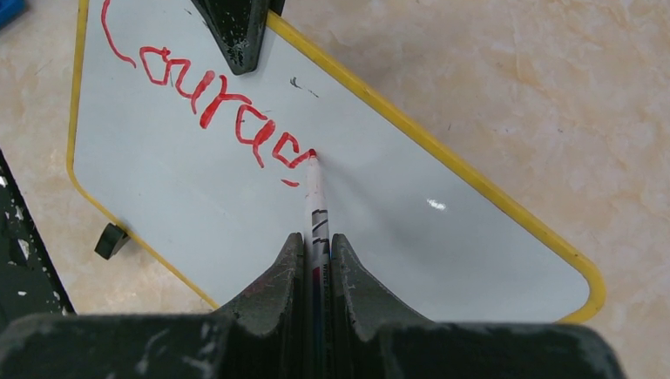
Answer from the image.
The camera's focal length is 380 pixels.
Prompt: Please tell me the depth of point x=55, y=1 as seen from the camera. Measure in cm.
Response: About 33.7 cm.

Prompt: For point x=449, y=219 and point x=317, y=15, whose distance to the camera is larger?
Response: Point x=317, y=15.

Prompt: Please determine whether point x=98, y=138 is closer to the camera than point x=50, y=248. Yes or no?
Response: Yes.

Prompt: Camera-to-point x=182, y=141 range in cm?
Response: About 22.2 cm.

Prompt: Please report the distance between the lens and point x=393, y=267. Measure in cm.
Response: About 19.7 cm.

